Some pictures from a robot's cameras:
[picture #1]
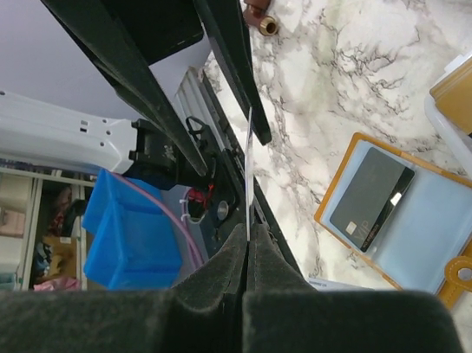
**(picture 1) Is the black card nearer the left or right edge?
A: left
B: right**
B

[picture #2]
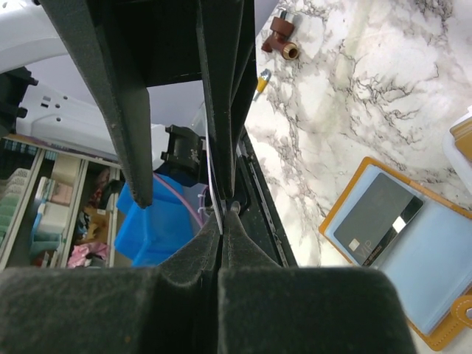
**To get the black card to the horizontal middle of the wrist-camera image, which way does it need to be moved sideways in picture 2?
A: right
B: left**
B

